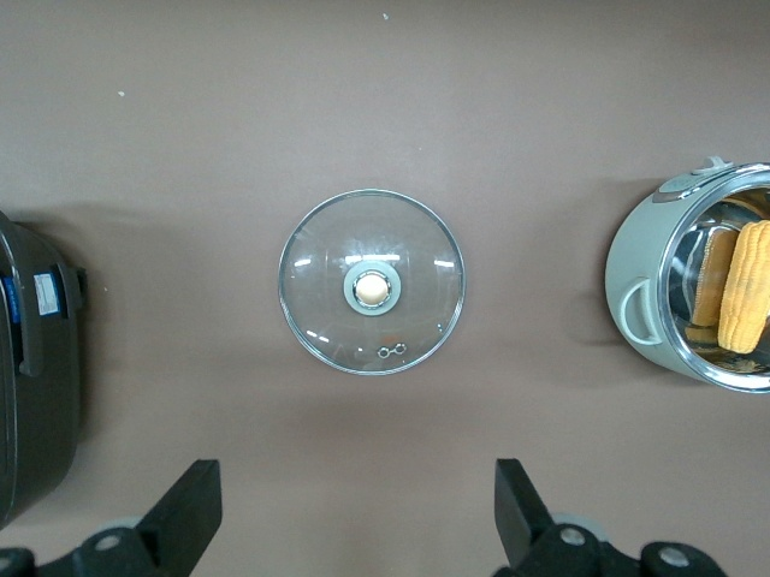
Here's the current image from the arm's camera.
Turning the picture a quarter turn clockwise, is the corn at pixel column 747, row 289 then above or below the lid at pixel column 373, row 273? below
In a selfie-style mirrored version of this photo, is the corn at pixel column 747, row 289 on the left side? yes
